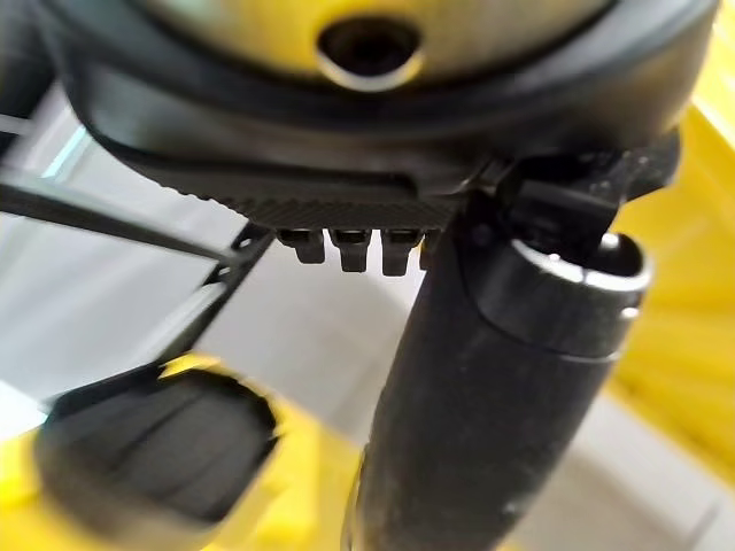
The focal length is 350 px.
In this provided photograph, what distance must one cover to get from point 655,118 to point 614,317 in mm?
30

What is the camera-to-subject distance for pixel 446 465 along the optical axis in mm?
71

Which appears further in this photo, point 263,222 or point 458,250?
point 263,222

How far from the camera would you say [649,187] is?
0.060 m

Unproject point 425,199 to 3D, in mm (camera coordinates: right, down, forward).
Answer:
(8, -17, 66)

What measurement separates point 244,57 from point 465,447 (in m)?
0.073

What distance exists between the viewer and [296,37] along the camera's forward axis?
42 mm

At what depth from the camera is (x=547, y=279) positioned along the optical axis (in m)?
0.055

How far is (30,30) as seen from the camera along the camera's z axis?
0.125 meters

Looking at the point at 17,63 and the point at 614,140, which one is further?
the point at 17,63

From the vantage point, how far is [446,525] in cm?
7.6

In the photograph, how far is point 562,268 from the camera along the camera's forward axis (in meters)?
0.056

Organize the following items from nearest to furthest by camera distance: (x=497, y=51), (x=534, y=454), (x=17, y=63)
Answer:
(x=497, y=51)
(x=534, y=454)
(x=17, y=63)

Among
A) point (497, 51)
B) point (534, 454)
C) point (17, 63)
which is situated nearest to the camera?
point (497, 51)

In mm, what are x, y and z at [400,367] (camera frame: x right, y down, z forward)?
(4, 17, 75)

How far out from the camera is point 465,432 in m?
0.068

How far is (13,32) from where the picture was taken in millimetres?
122

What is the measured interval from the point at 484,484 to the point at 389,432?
0.071 ft

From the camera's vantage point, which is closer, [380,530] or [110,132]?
[110,132]

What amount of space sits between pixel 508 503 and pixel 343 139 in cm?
7.5

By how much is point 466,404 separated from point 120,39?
0.075 m

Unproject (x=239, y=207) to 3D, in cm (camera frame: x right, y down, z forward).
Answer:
(-3.1, -1.8, 7.6)
